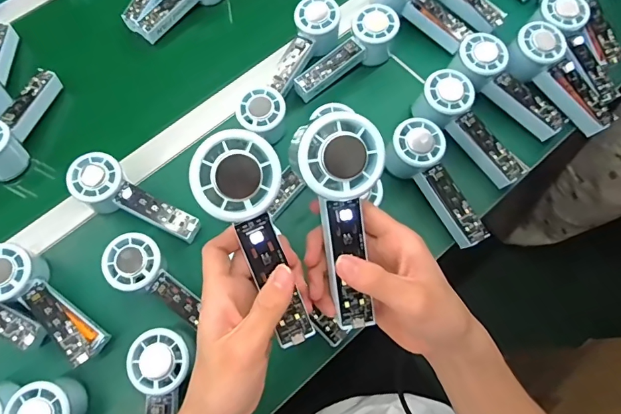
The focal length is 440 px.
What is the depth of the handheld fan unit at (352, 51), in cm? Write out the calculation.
Edges: (392, 9), (304, 102)
Actual span ≈ 16.4 cm
Span in pixels = √((392 - 304)² + (102 - 9)²) = 128 px
Distance from the camera = focal length × actual span / span in pixels = 440 × 16.4 / 128 = 56.4 cm
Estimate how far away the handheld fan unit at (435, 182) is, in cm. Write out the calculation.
Edges: (403, 121), (462, 249)
Actual span ≈ 15.9 cm
Span in pixels = √((462 - 403)² + (249 - 121)²) = 141 px
Distance from the camera = focal length × actual span / span in pixels = 440 × 15.9 / 141 = 49.6 cm
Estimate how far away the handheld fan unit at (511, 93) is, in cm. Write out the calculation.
Edges: (461, 42), (562, 129)
Actual span ≈ 16.3 cm
Span in pixels = √((562 - 461)² + (129 - 42)²) = 133 px
Distance from the camera = focal length × actual span / span in pixels = 440 × 16.3 / 133 = 53.9 cm
